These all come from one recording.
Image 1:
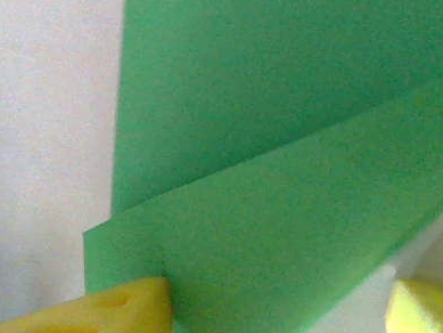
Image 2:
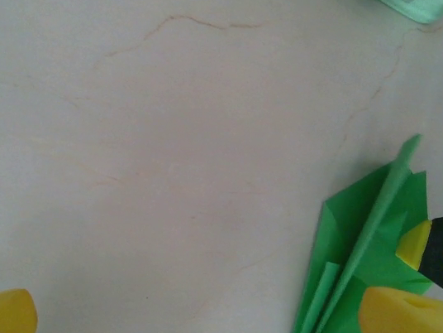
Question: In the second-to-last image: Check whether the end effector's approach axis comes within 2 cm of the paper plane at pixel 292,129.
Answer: No.

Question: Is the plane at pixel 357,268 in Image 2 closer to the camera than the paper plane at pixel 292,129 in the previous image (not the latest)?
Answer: No.

